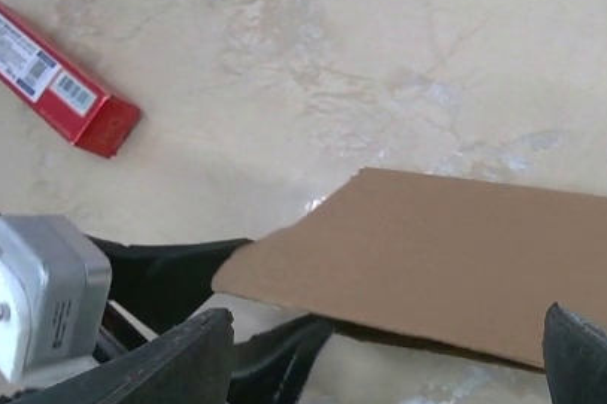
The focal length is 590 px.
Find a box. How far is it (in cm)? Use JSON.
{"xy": [82, 109], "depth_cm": 44.3}
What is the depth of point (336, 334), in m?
0.394
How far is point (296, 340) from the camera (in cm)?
29.9
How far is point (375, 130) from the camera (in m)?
0.415
